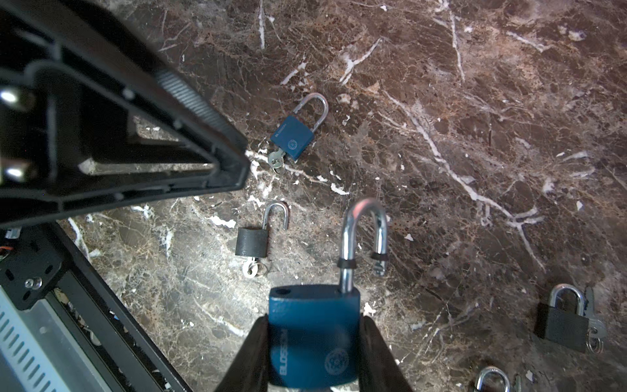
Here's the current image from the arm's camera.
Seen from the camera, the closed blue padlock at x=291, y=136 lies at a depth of 9.5 inches.
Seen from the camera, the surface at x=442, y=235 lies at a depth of 8.7 inches.
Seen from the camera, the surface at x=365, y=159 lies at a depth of 9.5 inches.
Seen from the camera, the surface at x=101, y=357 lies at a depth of 9.4 inches.
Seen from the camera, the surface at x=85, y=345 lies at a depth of 9.6 inches.
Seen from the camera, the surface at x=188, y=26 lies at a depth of 11.7 inches.
